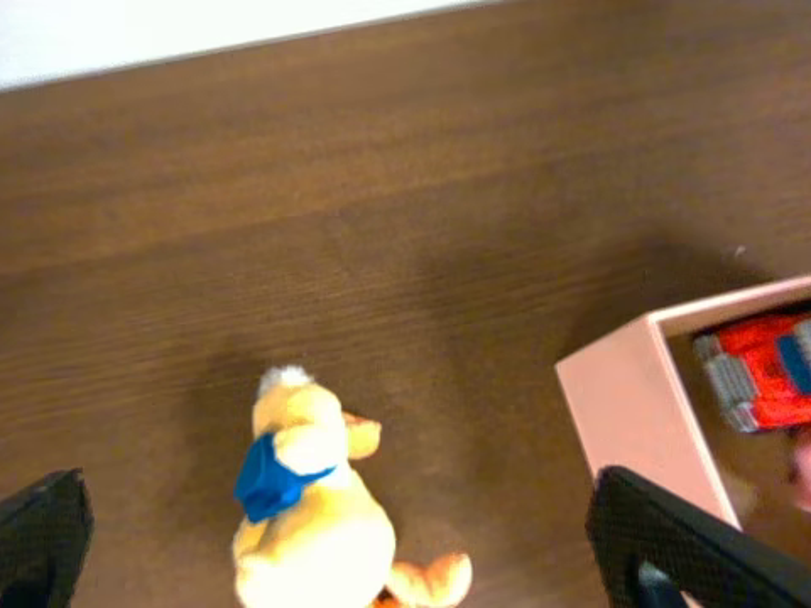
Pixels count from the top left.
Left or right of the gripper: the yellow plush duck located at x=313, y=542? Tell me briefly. Going by the photo, left.
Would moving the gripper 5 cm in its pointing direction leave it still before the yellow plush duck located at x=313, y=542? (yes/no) yes
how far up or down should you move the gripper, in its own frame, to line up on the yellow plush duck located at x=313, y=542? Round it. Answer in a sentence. I'd say 13 cm down.
